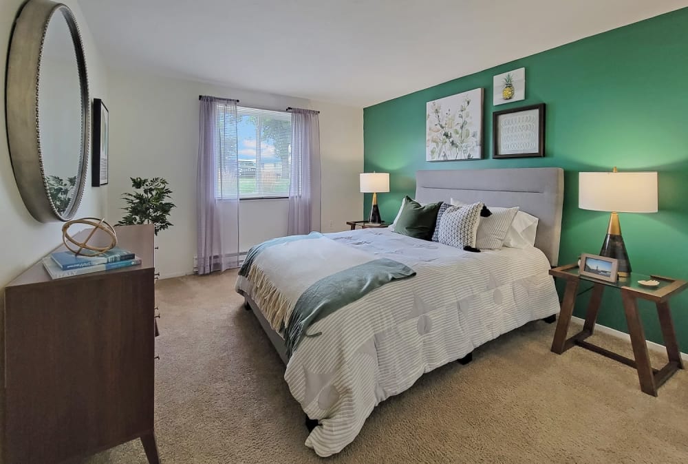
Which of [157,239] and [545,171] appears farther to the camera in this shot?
[157,239]

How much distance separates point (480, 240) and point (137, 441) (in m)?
2.66

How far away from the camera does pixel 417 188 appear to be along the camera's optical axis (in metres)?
4.25

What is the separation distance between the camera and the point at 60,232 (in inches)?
72.8

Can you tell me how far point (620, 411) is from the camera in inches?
71.2

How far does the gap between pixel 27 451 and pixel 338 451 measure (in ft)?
3.69

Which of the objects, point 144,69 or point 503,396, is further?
point 144,69

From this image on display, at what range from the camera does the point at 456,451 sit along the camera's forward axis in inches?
60.5

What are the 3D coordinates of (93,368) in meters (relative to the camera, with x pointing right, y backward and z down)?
(-0.89, -1.20, 0.49)

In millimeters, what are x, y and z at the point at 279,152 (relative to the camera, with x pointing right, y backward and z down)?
(-906, -4727, -1120)

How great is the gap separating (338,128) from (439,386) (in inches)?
163

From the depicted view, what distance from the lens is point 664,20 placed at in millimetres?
2330

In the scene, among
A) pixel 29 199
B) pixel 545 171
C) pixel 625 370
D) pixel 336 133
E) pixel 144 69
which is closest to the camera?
pixel 29 199

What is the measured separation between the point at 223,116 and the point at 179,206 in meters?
1.24

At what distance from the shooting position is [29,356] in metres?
1.09

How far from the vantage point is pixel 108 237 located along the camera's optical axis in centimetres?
192

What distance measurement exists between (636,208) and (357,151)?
389cm

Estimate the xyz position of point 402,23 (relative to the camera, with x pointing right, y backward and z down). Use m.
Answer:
(0.44, -2.50, -1.55)

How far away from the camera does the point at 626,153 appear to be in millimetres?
2559

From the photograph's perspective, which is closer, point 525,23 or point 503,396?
point 503,396

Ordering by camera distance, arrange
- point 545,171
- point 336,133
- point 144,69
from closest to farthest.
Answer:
point 545,171 → point 144,69 → point 336,133

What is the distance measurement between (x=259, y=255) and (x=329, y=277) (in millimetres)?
976

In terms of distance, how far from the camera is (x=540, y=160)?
3.10 m
